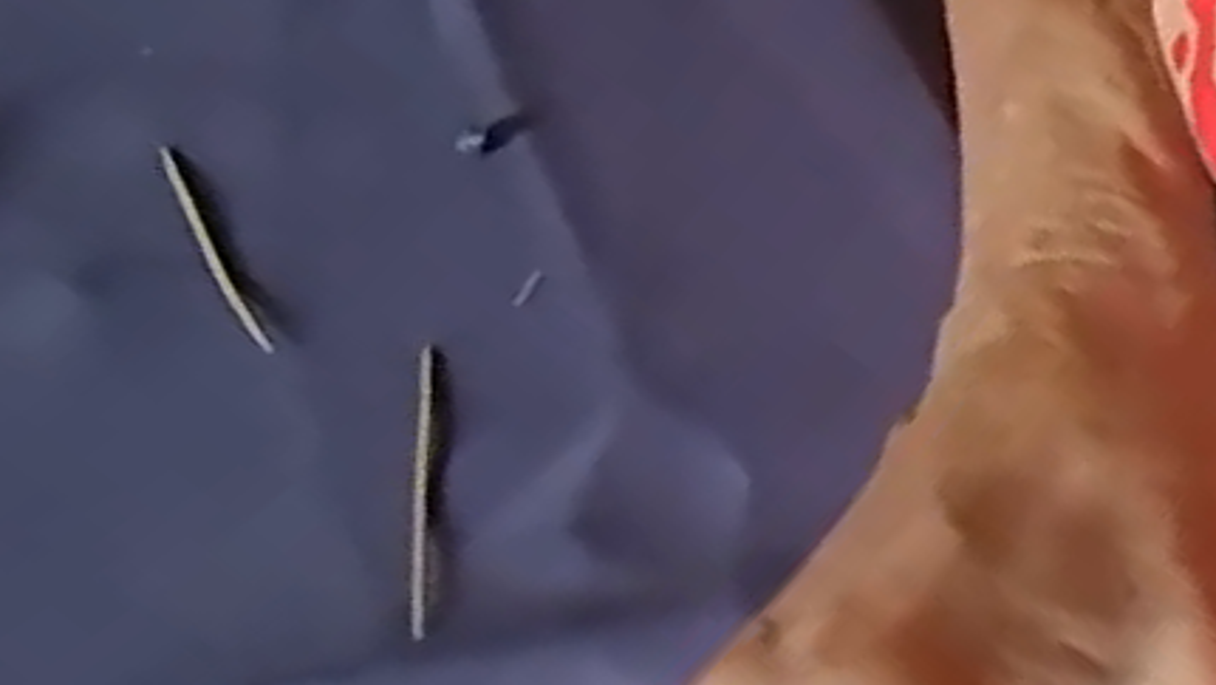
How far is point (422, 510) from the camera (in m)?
0.301
